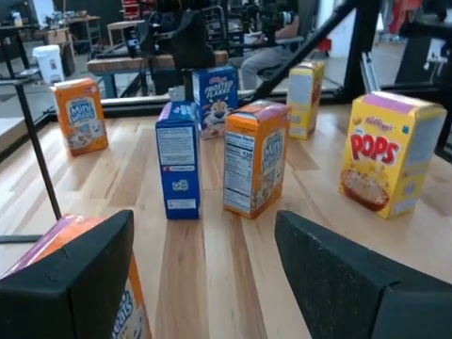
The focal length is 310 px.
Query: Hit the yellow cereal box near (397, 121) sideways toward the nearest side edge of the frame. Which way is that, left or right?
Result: right
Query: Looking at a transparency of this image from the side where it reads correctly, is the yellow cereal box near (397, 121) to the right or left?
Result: right
